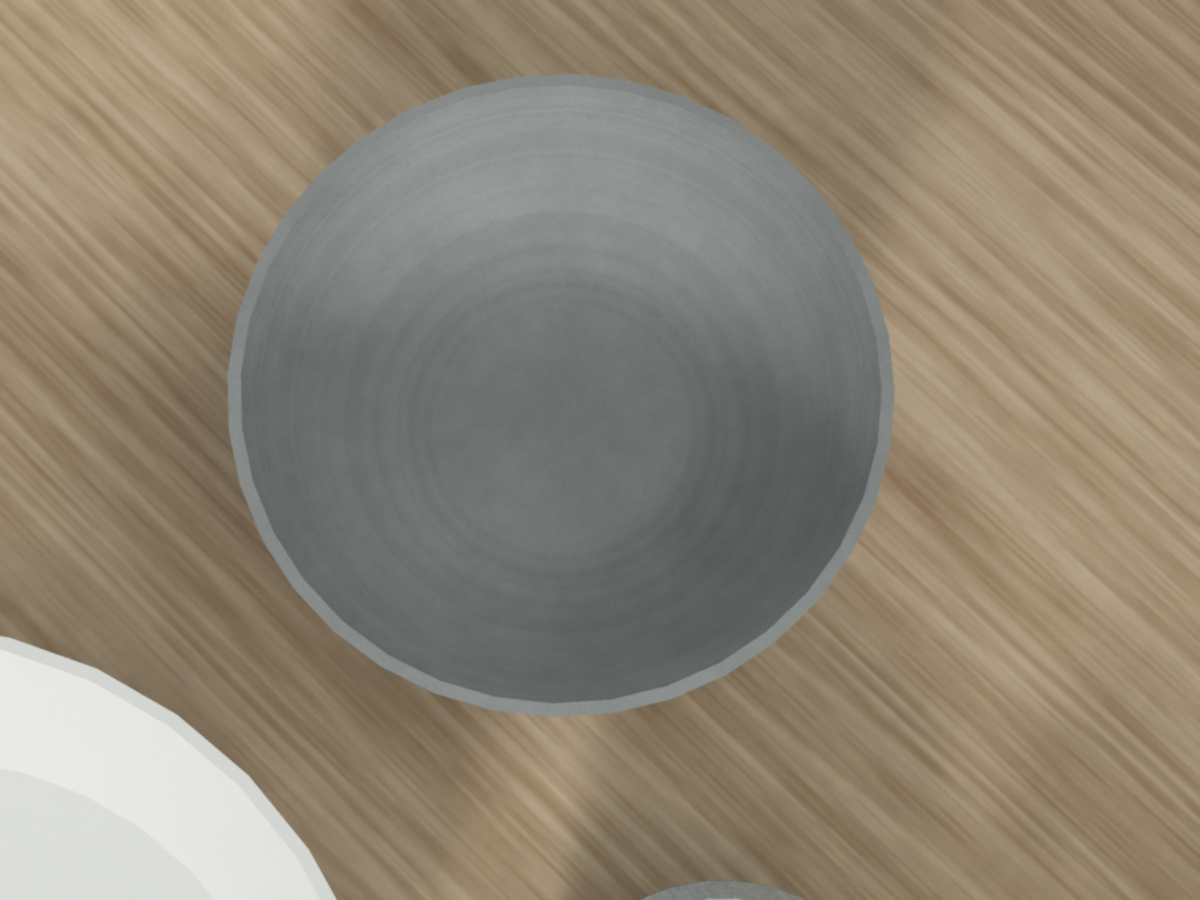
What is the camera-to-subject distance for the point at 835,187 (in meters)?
0.515

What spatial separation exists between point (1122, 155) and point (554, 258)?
0.152 m

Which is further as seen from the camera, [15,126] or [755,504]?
[15,126]

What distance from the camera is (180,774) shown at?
444 millimetres

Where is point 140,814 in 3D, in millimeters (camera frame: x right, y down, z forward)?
(-108, 86, 465)

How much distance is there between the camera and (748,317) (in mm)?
492

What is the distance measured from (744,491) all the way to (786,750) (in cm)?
6.4

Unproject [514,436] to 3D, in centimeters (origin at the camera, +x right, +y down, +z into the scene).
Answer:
(-2.1, -0.3, 49.4)

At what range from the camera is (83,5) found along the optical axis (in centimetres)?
52.4

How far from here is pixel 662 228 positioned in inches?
19.50

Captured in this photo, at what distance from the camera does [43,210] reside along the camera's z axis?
1.675 ft

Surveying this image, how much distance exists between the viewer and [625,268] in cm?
50.2

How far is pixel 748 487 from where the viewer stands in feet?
1.591

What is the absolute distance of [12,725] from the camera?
458mm

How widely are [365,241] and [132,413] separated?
0.075 m

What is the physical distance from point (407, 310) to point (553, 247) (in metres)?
0.040

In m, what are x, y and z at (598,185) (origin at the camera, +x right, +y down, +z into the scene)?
(0.000, -0.066, 0.493)

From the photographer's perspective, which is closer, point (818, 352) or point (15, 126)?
point (818, 352)

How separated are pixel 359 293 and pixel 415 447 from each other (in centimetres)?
4.1

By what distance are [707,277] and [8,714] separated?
0.198m
